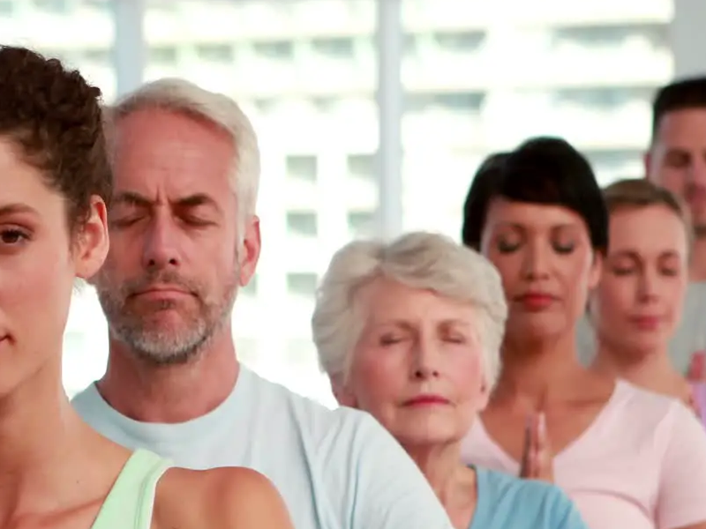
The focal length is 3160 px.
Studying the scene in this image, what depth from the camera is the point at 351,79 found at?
11.8m

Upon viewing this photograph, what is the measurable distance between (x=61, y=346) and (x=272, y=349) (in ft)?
30.0

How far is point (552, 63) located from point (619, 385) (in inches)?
252

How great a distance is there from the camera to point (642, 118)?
10874 mm

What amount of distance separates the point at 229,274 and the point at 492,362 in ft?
2.73

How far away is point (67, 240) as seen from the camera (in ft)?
8.69

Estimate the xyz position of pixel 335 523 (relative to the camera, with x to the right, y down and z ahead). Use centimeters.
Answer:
(-2, 29, 358)

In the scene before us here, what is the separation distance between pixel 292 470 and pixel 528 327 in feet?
4.33

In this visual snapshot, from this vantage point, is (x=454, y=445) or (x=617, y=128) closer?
(x=454, y=445)

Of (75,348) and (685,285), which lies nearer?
(685,285)

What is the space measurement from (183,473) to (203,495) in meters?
0.05

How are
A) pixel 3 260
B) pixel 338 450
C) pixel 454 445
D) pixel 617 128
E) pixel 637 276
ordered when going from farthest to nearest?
pixel 617 128 → pixel 637 276 → pixel 454 445 → pixel 338 450 → pixel 3 260

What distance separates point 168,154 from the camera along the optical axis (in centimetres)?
375

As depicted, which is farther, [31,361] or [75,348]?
[75,348]

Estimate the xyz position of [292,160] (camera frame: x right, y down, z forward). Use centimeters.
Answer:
(-23, -39, 1195)

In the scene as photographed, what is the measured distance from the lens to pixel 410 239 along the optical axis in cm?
460

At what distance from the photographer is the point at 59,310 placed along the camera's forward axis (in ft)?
8.56

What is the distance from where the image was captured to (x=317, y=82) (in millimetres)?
11875

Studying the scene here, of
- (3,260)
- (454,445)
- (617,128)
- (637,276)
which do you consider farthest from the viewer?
(617,128)

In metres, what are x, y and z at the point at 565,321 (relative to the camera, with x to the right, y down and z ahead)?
(0.33, 0.09, 4.94)

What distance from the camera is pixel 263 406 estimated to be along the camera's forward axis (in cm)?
378

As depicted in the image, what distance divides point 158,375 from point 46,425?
1.02 m

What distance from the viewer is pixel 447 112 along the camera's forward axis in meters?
11.6
